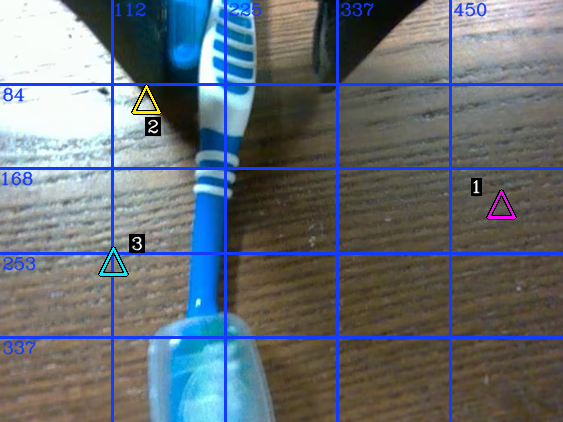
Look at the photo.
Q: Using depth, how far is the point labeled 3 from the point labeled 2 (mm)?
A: 42
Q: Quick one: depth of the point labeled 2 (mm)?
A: 95
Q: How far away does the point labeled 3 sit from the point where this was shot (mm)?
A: 84
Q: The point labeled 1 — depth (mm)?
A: 95
